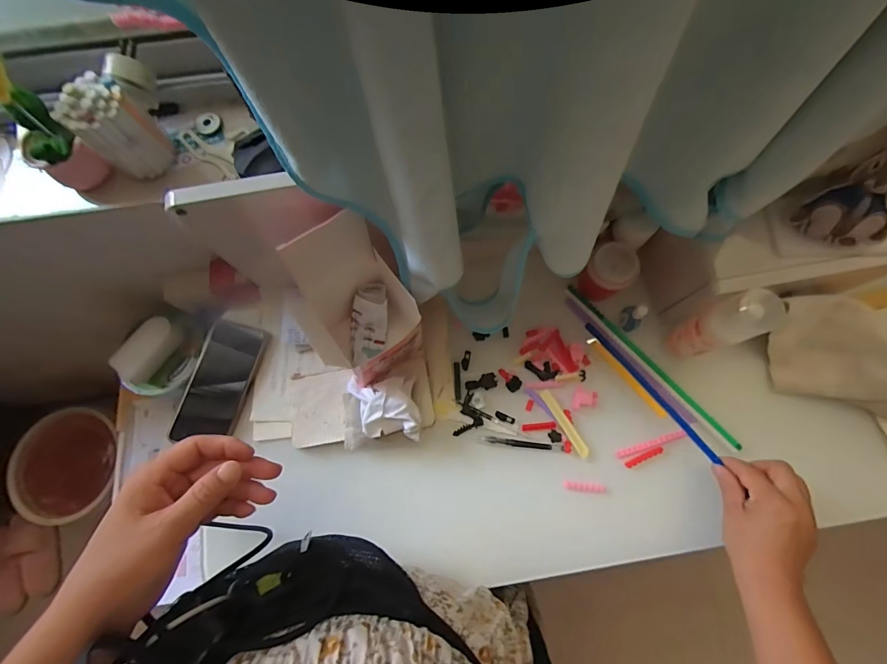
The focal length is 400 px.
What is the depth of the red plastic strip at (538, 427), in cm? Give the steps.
Edges: (520, 428), (556, 425)
Physical size ≈ 4.4 cm
Size in the image = √((556 − 520)² + (428 − 425)²) = 36 px
Depth = focal length × physical size / size in the image = 400 × 4.4 / 36 = 48.9 cm
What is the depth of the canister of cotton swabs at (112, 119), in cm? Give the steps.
Edges: (63, 85), (167, 171)
Physical size ≈ 12.6 cm
Size in the image = √((167 − 63)² + (171 − 85)²) = 135 px
Depth = focal length × physical size / size in the image = 400 × 12.6 / 135 = 37.3 cm
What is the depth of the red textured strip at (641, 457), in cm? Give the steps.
Edges: (624, 466), (663, 447)
Physical size ≈ 5.2 cm
Size in the image = √((663 − 624)² + (466 − 447)²) = 43 px
Depth = focal length × physical size / size in the image = 400 × 5.2 / 43 = 48.4 cm
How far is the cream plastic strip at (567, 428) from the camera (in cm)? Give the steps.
Edges: (542, 390), (587, 458)
Physical size ≈ 10.0 cm
Size in the image = √((587 − 542)² + (458 − 390)²) = 82 px
Depth = focal length × physical size / size in the image = 400 × 10.0 / 82 = 48.8 cm
